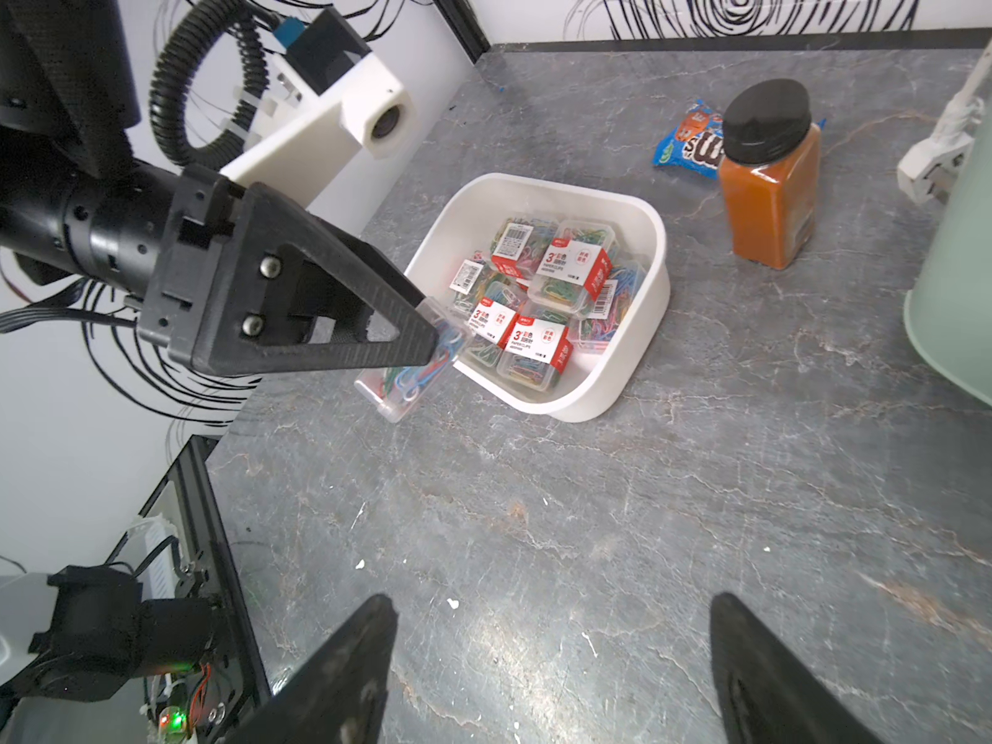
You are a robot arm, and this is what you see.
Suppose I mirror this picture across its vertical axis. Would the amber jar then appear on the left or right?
Left
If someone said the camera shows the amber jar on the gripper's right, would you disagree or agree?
Agree
